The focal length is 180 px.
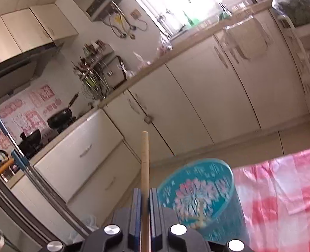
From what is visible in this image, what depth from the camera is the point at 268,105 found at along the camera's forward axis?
964mm

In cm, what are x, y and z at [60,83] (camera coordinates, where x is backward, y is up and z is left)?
(-191.7, 52.7, 109.2)

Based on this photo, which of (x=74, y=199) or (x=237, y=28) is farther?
(x=74, y=199)

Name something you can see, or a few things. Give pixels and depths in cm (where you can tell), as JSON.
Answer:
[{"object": "long wooden chopstick", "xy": [145, 164]}, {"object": "teal perforated basket", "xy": [200, 197], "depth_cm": 28.0}]

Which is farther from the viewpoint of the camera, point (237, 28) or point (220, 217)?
point (237, 28)

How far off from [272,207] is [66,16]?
246.3 centimetres

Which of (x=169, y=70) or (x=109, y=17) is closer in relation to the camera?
(x=169, y=70)

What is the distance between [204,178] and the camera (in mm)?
284

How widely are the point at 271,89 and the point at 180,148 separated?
82.9 centimetres

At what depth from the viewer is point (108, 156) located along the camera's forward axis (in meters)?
1.451

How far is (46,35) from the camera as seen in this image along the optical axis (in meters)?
1.501

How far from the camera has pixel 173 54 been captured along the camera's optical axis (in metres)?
1.082

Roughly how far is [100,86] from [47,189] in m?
1.529

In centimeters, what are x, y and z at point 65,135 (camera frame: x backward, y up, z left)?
(-121.9, -5.4, 64.2)

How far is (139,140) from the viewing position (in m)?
1.578

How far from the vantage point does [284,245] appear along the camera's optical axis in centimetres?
19.0

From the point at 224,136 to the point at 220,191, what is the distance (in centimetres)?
103.6

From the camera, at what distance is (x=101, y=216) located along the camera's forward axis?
121.4 centimetres
